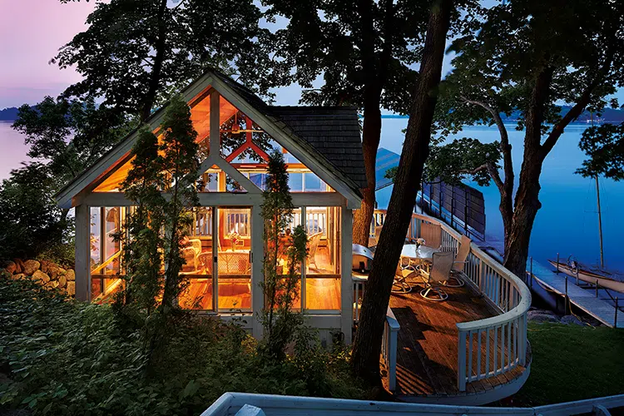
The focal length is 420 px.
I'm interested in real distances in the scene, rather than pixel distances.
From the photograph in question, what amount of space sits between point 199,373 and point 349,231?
4044 mm

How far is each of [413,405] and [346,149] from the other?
6120mm

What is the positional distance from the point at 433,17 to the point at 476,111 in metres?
10.2

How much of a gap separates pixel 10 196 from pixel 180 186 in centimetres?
919

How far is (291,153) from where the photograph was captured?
24.3ft

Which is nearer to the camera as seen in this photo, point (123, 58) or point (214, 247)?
point (214, 247)

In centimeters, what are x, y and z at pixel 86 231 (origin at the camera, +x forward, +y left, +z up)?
(766, 412, -43)

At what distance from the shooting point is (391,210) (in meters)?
6.19

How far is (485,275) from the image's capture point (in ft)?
33.1

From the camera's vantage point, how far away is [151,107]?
1580cm

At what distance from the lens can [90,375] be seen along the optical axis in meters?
3.96

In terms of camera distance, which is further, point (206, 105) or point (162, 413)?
point (206, 105)

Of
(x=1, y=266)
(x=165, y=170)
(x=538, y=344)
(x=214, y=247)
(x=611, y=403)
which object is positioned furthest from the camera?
(x=538, y=344)

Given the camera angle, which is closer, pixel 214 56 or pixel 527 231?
pixel 527 231

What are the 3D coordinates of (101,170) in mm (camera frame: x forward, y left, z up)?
(7223, 3629, 637)

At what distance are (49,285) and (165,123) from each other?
24.1ft

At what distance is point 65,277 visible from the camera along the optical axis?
11031 millimetres

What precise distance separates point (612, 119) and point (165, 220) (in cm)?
8935

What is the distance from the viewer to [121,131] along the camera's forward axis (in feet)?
41.8

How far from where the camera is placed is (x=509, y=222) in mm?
13750

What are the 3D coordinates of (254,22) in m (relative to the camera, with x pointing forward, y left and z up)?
(16.73, 2.31, 7.38)

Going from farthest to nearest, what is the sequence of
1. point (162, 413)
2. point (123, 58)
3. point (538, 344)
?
point (123, 58)
point (538, 344)
point (162, 413)

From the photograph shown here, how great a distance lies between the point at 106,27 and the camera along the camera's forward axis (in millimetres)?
14711
